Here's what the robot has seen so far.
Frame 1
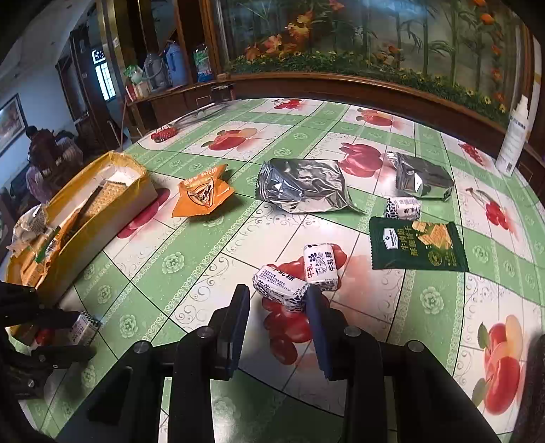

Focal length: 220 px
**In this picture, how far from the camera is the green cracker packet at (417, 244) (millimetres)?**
146 millimeters

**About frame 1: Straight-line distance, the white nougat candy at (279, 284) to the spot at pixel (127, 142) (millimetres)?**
2686 millimeters

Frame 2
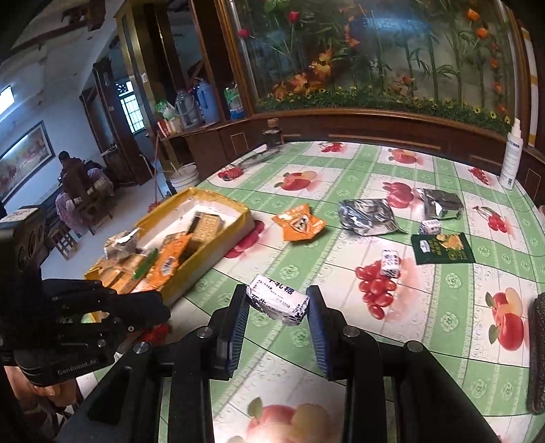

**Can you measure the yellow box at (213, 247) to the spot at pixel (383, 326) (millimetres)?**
226 millimeters

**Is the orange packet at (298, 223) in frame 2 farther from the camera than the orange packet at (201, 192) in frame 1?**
yep

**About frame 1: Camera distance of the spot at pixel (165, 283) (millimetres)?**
156 millimeters

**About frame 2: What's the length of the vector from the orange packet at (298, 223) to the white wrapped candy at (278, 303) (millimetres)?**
214 millimeters

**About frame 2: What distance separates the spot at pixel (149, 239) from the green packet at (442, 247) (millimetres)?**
487 millimeters

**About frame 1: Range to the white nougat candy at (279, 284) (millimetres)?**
124 millimeters

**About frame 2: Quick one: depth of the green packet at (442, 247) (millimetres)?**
216 millimeters

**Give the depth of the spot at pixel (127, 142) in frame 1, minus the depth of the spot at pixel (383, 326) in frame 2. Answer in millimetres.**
1812 millimeters

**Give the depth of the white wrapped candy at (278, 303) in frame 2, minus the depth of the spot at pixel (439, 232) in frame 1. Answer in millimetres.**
-46 millimeters

